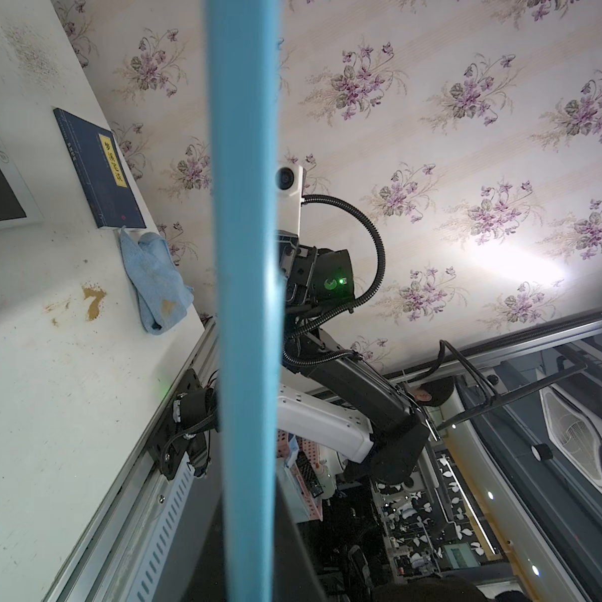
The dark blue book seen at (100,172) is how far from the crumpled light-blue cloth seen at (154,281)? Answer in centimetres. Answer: 19.6 cm
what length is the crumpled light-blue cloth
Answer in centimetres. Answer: 16.9 cm
